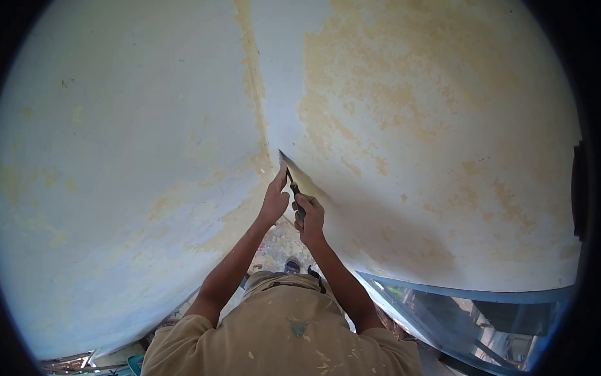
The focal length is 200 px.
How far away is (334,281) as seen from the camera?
0.411 meters

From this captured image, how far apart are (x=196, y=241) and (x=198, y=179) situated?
1.069 feet

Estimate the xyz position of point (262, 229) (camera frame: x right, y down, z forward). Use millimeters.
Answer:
(-78, 85, 399)

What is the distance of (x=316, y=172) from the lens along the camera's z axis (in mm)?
426

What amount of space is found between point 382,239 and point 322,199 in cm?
19.5

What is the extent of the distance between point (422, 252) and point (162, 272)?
761mm

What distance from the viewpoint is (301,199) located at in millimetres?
446

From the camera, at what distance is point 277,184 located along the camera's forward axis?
1.410 feet

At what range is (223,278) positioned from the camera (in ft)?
1.149

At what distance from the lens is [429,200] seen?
21.1 centimetres

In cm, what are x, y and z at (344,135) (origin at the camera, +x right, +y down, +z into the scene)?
(6.1, -7.1, 25.7)

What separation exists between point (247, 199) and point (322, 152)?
1.419 ft

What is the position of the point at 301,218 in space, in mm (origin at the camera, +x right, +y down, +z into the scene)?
(2, 70, 455)

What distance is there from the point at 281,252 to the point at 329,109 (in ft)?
4.162

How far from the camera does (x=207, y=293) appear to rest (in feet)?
1.085

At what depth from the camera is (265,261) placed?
1.345 metres

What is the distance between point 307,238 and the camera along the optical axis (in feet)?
1.423

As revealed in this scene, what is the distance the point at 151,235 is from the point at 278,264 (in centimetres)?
111.1
